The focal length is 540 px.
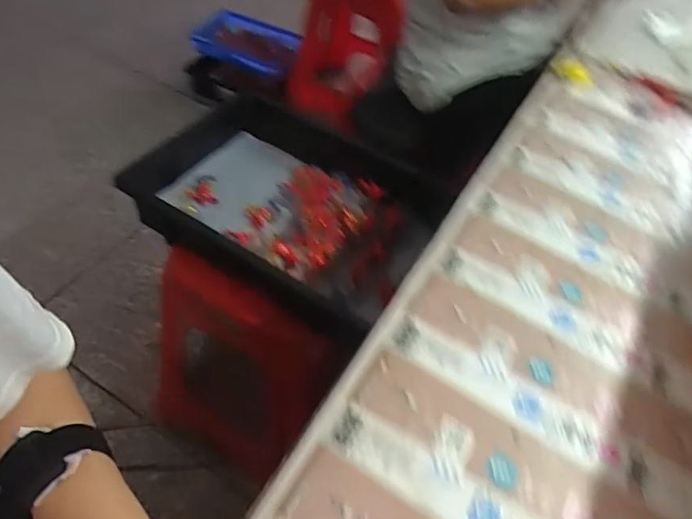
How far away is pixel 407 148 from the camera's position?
1.089 meters

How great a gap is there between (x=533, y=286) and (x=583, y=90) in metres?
0.363

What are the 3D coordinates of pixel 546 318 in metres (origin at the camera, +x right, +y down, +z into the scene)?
(0.173, 0.051, 0.477)

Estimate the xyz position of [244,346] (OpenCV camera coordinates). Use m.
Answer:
(-0.158, 0.135, 0.824)

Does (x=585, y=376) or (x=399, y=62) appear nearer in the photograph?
(x=585, y=376)

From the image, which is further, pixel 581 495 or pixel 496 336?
pixel 496 336

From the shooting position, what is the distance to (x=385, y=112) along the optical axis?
1.090 meters

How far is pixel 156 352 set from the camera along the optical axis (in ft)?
3.858

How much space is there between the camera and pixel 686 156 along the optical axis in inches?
26.40

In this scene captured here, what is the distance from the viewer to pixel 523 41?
0.928 meters

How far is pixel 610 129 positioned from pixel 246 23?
1547 millimetres

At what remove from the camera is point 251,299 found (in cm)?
72.6

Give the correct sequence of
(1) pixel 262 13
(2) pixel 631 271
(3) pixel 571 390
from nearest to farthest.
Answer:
1. (3) pixel 571 390
2. (2) pixel 631 271
3. (1) pixel 262 13

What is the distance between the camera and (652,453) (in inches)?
16.20

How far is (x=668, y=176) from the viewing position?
644 mm

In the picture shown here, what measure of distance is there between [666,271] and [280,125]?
2.072ft

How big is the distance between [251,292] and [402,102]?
542 mm

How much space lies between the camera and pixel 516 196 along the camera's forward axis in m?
0.580

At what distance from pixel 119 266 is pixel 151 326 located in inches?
8.92

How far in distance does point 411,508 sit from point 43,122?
1673 millimetres

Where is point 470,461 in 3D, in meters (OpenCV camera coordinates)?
(0.087, 0.142, 0.386)

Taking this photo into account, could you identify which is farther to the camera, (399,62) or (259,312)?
(399,62)

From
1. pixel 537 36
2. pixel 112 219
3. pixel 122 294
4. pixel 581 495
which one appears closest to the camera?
pixel 581 495
